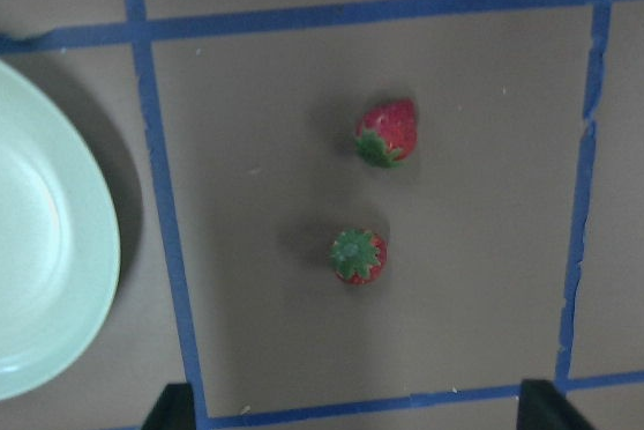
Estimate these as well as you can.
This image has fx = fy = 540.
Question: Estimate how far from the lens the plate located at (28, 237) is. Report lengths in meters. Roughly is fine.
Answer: It's 0.29 meters away.

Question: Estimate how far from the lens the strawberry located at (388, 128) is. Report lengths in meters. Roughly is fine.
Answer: It's 0.26 meters away.

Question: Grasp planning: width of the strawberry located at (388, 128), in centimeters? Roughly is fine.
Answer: It measures about 3 centimeters.

